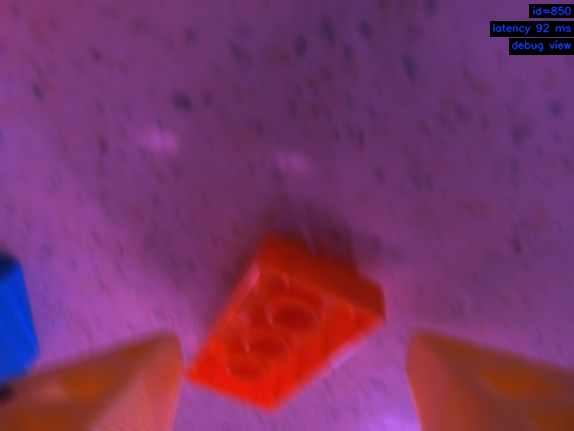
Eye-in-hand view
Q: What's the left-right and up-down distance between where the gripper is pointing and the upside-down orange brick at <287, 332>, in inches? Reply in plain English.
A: 0.1 in to the left and 0.4 in up in the end effector's frame.
